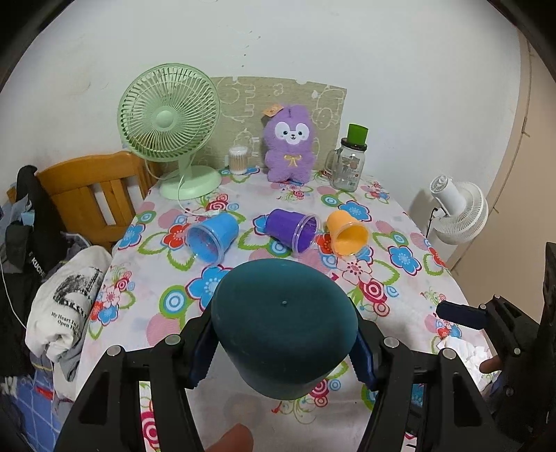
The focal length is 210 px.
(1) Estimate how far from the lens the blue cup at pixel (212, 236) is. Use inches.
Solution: 12.0
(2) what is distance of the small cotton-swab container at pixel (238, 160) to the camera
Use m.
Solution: 0.570
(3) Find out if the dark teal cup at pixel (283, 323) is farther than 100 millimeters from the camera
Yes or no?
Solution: No
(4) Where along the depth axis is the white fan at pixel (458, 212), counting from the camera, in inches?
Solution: 24.1
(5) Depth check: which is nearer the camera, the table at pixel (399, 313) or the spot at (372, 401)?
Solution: spot at (372, 401)
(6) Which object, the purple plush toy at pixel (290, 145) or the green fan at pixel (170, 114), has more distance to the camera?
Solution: purple plush toy
